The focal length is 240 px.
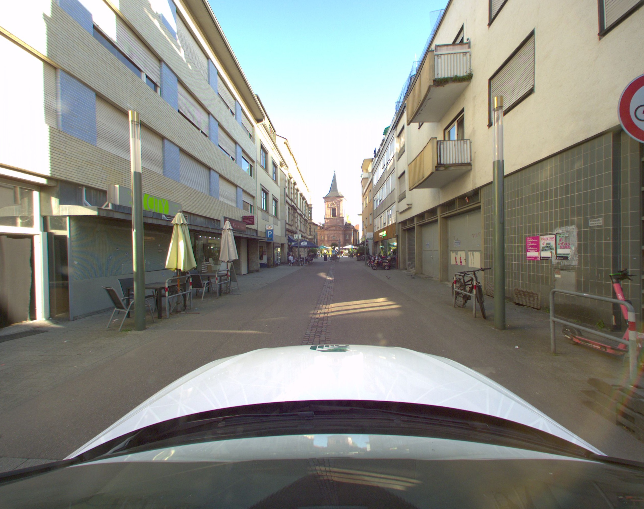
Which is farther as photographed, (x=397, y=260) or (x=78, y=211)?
(x=397, y=260)

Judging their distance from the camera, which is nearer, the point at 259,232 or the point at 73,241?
the point at 73,241

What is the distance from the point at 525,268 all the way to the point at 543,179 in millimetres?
2219

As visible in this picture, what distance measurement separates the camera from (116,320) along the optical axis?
5.56 meters

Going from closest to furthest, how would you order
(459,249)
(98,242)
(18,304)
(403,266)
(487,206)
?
1. (18,304)
2. (98,242)
3. (487,206)
4. (459,249)
5. (403,266)

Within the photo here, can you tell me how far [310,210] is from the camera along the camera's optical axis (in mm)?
57925

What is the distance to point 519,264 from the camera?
6.65 meters

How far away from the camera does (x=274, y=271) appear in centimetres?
2006

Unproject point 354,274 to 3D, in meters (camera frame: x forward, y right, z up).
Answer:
(17.16, 1.96, -1.46)

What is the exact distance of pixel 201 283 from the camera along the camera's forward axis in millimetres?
8012

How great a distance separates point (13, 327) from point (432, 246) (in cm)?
1550

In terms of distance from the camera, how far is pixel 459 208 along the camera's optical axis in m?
9.93

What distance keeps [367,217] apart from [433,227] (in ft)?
79.3

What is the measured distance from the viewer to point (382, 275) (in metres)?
15.7

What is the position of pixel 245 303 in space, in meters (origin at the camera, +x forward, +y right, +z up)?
(7.48, -2.50, -1.55)

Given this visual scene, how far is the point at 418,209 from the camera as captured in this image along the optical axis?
14.4m

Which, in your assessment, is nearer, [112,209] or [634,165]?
[634,165]

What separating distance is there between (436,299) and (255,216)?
597 inches

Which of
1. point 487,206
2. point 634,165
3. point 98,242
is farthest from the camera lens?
point 487,206

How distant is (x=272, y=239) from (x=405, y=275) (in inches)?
486

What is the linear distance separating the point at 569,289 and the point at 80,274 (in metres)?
9.65

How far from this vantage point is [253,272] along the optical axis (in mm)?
19379

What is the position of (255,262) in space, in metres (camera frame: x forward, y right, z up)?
(19.39, -5.76, -0.72)
